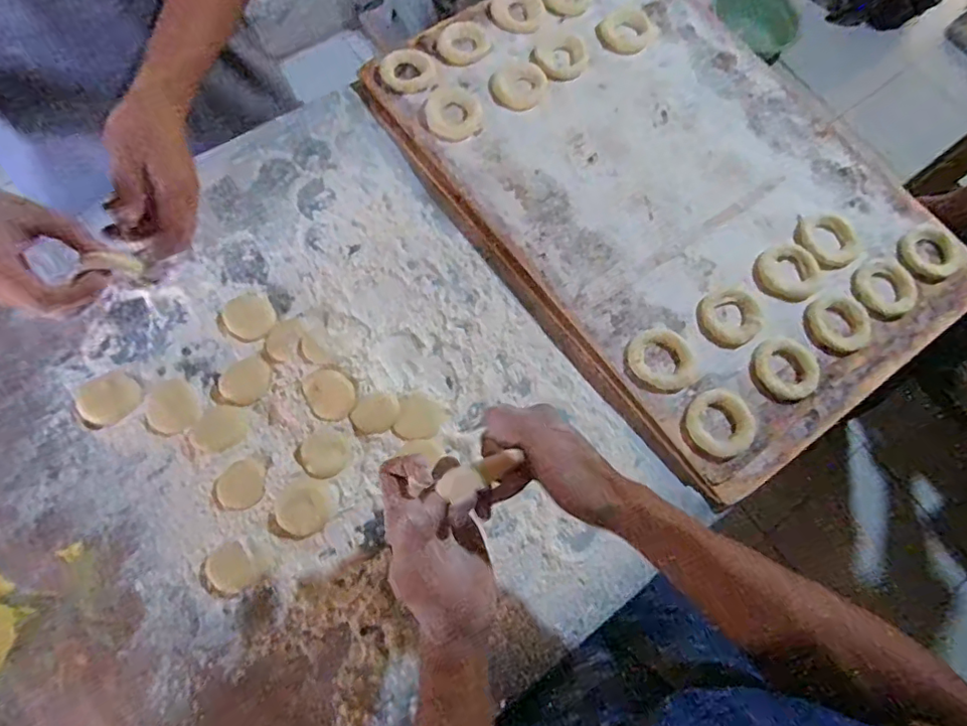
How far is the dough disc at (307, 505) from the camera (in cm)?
50.0
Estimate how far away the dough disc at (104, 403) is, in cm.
52.2
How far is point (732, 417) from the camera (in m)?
0.527
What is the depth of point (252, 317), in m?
0.559
